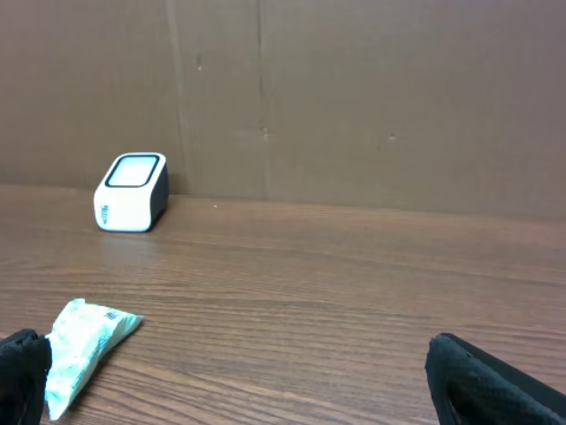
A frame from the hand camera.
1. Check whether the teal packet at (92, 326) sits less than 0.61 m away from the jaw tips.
yes
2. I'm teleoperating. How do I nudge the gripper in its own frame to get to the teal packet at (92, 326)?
0.140 m to the left, 0.169 m down and 0.199 m forward
